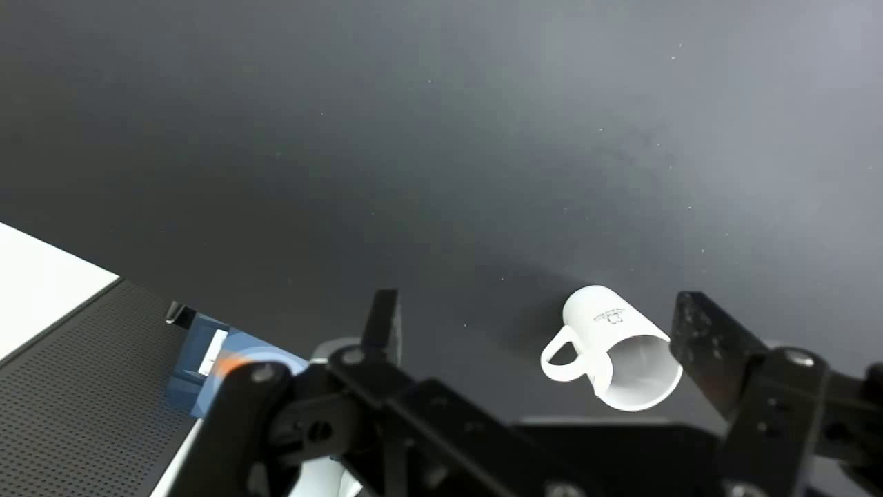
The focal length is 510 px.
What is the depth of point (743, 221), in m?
0.57
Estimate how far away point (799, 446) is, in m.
0.08
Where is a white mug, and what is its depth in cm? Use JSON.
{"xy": [630, 366], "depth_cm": 53.3}
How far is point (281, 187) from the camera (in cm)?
51.9
